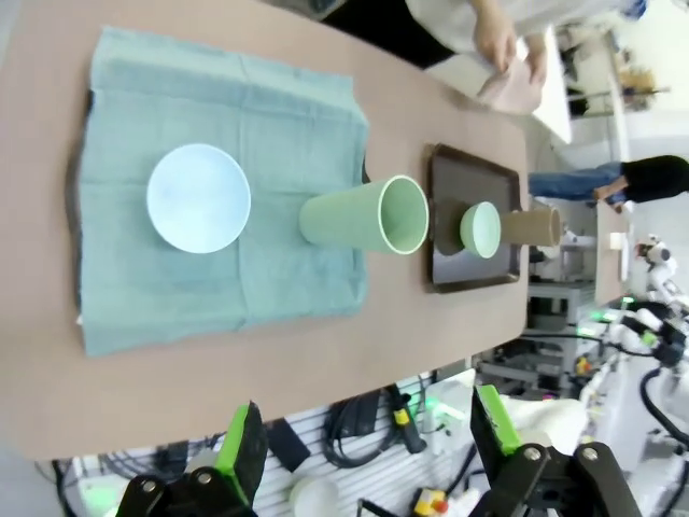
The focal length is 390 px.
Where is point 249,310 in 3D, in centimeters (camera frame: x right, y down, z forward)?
(-11.6, 5.7, 49.4)

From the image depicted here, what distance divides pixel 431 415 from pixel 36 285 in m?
0.92

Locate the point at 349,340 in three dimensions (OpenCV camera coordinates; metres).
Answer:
(0.019, 0.132, 0.688)

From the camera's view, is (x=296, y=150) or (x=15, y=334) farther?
(x=296, y=150)

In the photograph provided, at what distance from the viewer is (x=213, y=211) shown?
43.3 centimetres

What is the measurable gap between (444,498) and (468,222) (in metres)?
0.77

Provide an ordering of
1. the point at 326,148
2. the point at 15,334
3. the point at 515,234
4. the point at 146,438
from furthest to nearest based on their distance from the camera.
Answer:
the point at 515,234 → the point at 326,148 → the point at 146,438 → the point at 15,334

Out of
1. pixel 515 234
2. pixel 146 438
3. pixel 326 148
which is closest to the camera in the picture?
pixel 146 438

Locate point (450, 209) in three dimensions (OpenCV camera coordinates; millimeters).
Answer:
(231, -119, 780)

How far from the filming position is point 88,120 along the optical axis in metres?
0.34

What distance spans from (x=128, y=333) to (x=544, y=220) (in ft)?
2.60

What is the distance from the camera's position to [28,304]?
31.2cm

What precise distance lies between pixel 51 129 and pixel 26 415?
309 mm

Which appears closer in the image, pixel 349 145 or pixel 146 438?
pixel 146 438

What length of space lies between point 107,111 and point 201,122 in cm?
12.3

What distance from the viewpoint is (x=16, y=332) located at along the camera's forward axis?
0.990ft

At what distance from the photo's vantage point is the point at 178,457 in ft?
1.75

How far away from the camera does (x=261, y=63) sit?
49.5cm

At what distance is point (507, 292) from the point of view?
1.00 m

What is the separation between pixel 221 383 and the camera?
499mm

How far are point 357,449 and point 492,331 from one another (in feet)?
1.54

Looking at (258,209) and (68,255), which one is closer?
(68,255)

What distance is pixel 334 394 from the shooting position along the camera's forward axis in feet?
2.19
